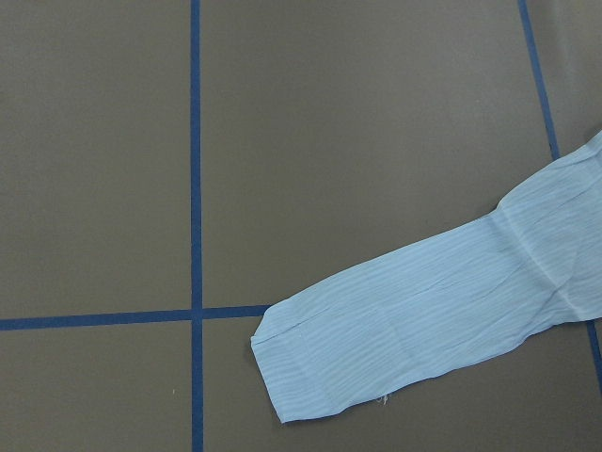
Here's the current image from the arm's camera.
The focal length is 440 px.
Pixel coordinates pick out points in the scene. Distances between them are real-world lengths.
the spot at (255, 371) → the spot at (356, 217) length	0.181 metres
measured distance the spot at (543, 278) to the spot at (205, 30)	0.451 metres
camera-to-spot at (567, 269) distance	0.463 metres
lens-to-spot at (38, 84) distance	0.447 metres
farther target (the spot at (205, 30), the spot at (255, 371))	the spot at (205, 30)
